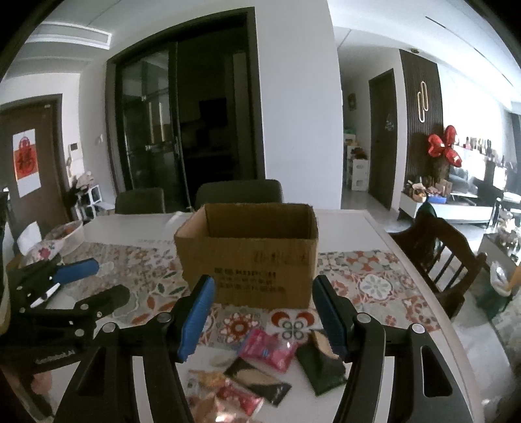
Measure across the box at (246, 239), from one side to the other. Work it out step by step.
Real size ≈ 20.3 cm
Edge pixels: (246, 203), (246, 305)
Apparent size = 305 - 203 = 102 px
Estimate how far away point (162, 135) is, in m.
1.505
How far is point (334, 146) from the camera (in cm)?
134.0
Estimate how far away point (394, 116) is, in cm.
205.0
